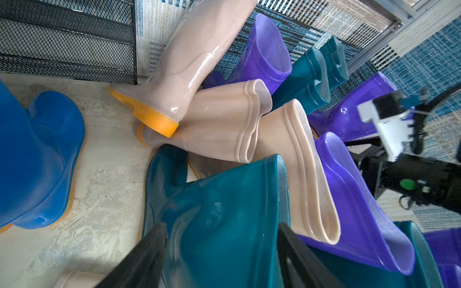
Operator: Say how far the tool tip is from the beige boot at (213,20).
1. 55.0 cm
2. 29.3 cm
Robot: 2
